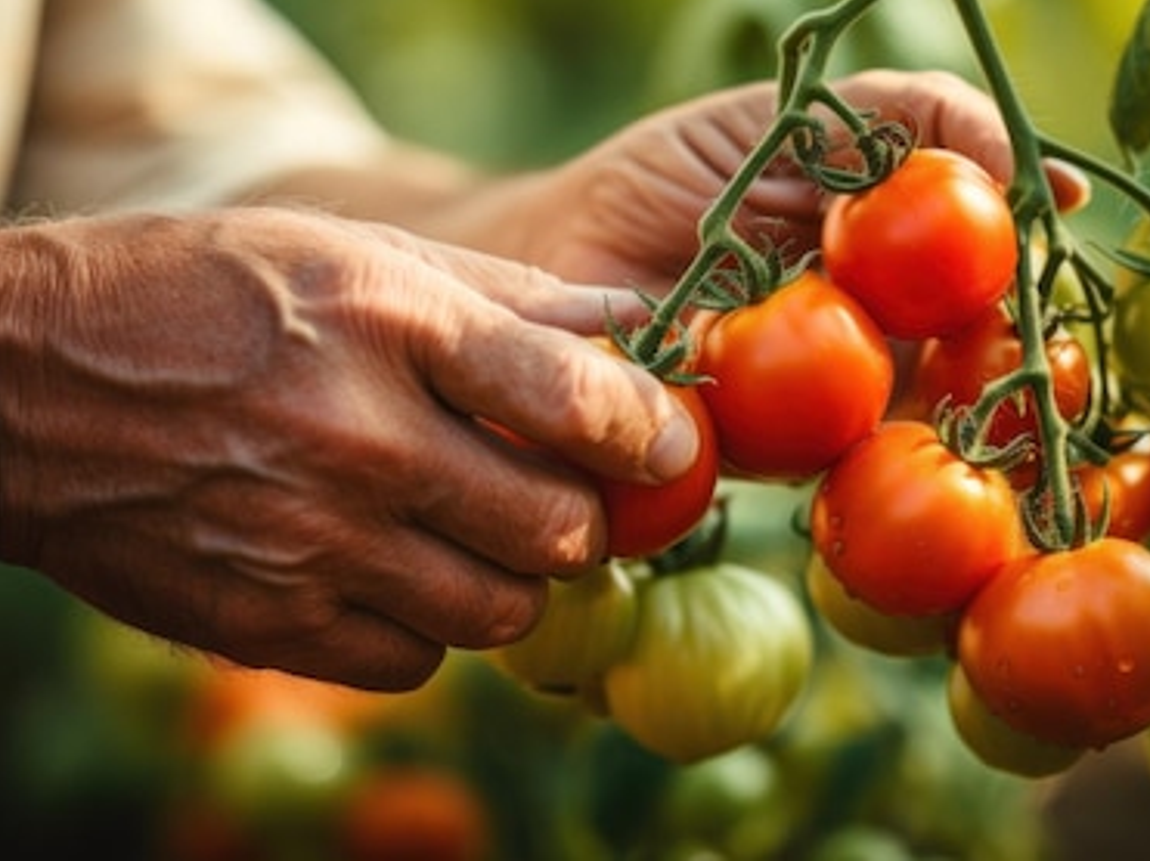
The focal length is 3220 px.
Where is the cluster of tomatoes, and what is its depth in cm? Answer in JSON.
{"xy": [962, 478], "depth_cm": 79.0}
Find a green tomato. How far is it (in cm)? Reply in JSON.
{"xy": [711, 661], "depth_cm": 87.2}
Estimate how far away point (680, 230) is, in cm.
101.2
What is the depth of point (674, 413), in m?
0.790
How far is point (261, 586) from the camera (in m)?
0.845
